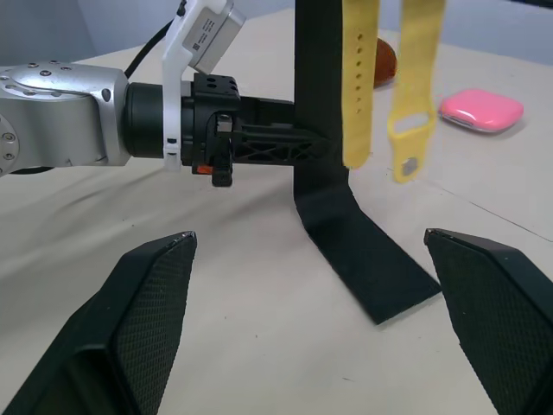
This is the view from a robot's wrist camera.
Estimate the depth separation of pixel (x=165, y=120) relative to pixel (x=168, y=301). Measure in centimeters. 12.9
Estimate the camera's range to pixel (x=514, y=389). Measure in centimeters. 6.6
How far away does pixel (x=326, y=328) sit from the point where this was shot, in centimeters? 20.3
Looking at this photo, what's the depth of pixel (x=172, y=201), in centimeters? 29.7
